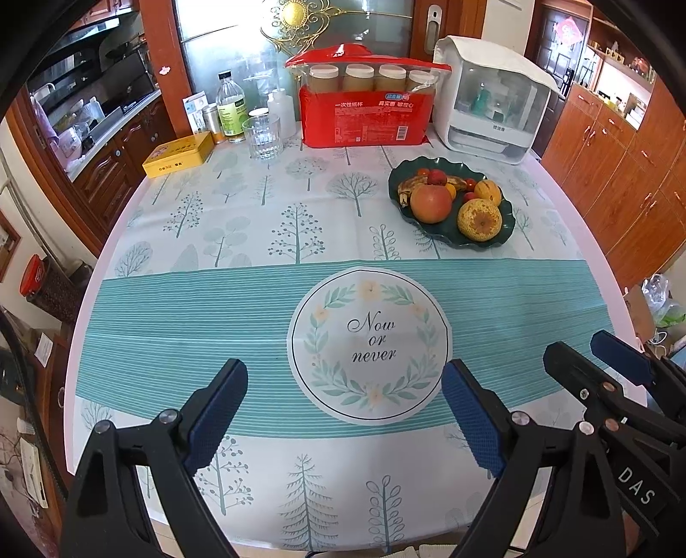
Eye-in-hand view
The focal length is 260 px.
**The spot at (224, 275) and the spot at (296, 380): distance? [inches] Round it.**
7

**The spot at (258, 319) and the spot at (566, 277): distance? [inches] Round it.**
21

**The spot at (365, 478) and the spot at (414, 351): distance? [inches] Round it.**
6

**Depth estimate for the spot at (365, 478), please. [inches] Round it.**
9

**Measure how much further back the spot at (224, 275) is relative to the spot at (414, 351). [inches] Round it.**
2

**Is the spot at (258, 319) less than 8 inches from the camera? Answer yes or no.**
no

